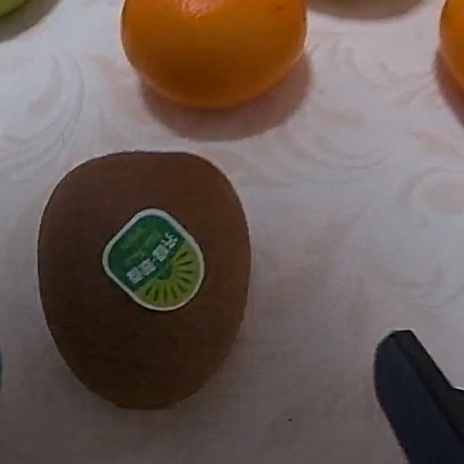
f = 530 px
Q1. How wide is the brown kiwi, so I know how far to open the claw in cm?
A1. To grasp the brown kiwi, the gripper must open about 4.8cm.

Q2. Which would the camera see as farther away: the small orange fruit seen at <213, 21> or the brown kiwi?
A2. Looking at the small orange fruit seen at <213, 21> and the brown kiwi, the one further back is the small orange fruit.

